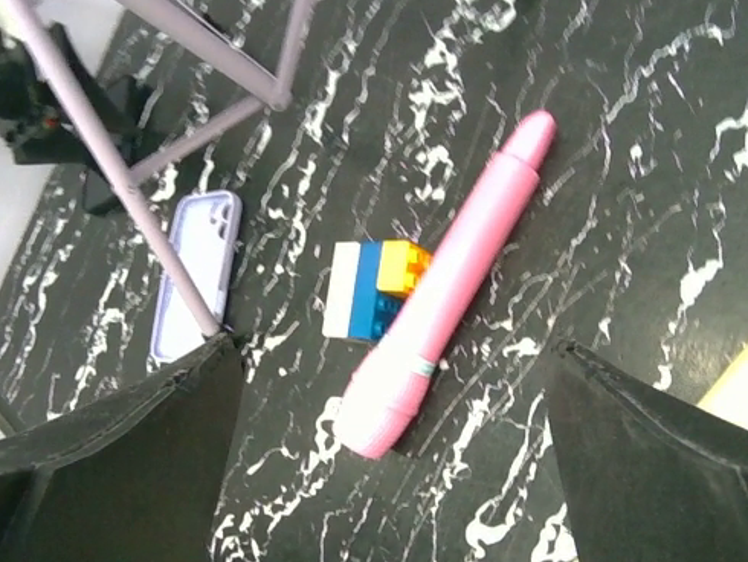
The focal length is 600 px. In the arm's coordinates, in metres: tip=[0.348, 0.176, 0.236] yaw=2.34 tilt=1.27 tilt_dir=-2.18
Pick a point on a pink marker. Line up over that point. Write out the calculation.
Pink marker: at (388, 385)
Where the gripper would land: (604, 422)
Gap right in the picture ≈ -0.111 m
Gap up in the picture ≈ 0.024 m
Picture right, in the arm's axes = (cos(yaw), sin(yaw)) = (cos(2.34), sin(2.34)) = (-0.696, 0.718)
Picture up, in the arm's axes = (-sin(yaw), cos(yaw)) = (-0.718, -0.696)
Move = gap right × picture right + gap up × picture up = -0.111 × (-0.696, 0.718) + 0.024 × (-0.718, -0.696) = (0.060, -0.096) m
Goal = tip + move = (0.348, 0.176) + (0.060, -0.096) = (0.408, 0.080) m
Length of the move = √(0.060² + (-0.096)²) = 0.113 m
Lined up already (within 0.02 m)? 0.113 ≥ 0.02, so no
